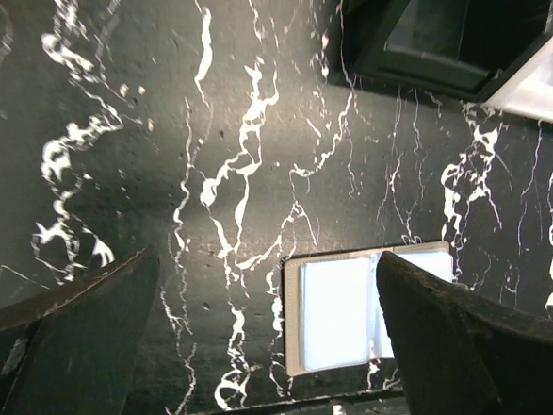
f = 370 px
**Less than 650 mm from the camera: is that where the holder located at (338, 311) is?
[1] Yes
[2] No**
1

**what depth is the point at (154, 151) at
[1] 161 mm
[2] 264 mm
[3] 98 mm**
2

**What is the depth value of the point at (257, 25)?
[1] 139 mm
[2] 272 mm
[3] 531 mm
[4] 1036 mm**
2

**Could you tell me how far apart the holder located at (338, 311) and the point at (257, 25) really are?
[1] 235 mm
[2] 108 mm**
1

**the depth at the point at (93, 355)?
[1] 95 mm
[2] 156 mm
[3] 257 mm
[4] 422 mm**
1

